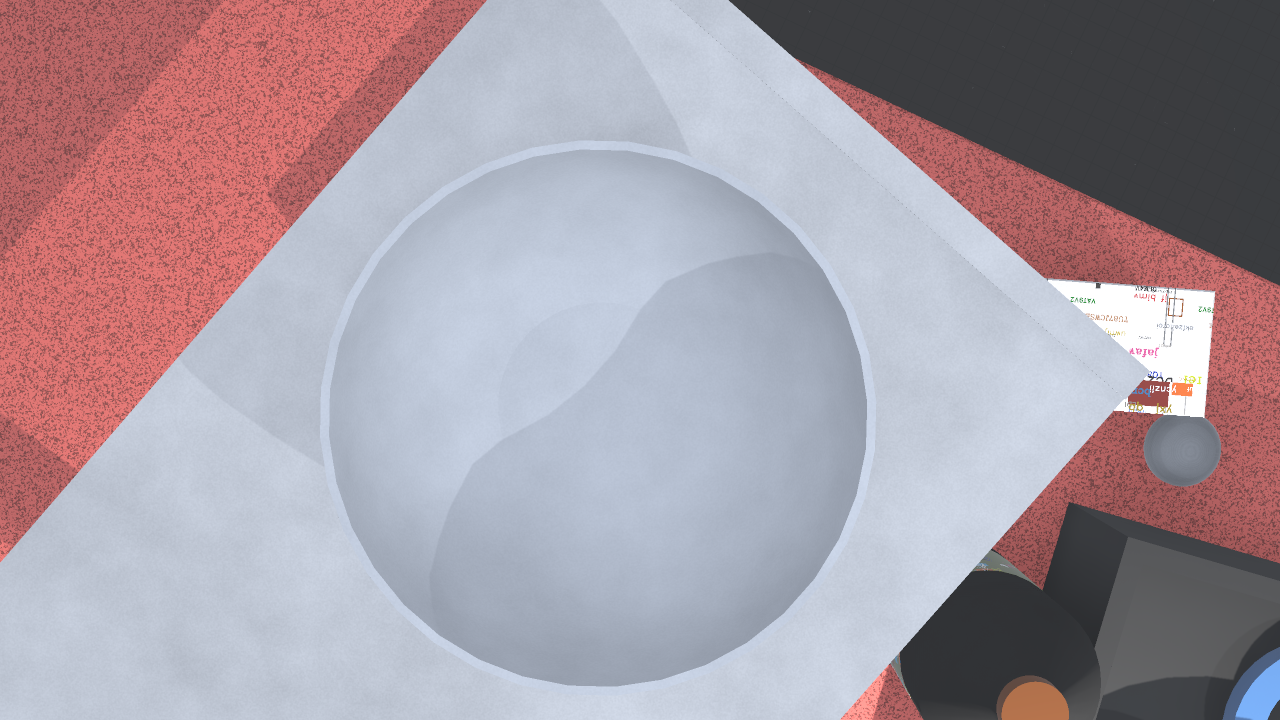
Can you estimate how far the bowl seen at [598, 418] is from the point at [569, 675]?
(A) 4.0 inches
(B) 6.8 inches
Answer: A
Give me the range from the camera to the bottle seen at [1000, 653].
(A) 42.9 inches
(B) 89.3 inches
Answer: A
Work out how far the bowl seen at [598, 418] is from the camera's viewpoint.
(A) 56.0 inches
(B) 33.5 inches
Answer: B
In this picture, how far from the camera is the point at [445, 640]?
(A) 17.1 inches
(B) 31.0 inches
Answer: B
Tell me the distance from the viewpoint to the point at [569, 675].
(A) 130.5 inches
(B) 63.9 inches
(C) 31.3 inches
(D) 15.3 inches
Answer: C
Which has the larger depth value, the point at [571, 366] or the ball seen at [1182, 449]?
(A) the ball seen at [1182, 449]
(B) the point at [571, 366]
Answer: A
